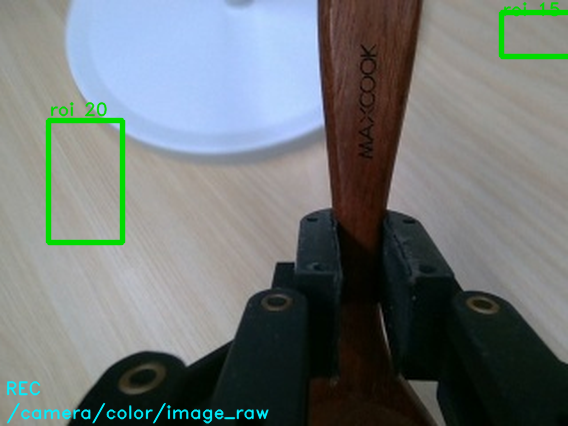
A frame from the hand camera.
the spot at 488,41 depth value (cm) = 20
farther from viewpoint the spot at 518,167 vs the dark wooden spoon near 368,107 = spot at 518,167
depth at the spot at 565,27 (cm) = 20
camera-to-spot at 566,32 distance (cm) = 20
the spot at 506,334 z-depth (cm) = 6
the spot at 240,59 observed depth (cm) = 21
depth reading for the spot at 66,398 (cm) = 18
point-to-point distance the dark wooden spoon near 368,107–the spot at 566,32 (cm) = 19
